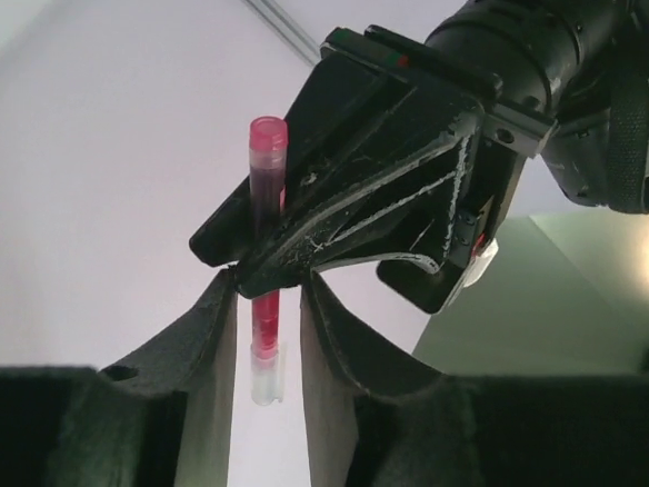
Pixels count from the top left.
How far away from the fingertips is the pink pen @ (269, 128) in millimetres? My estimate: 49 millimetres.
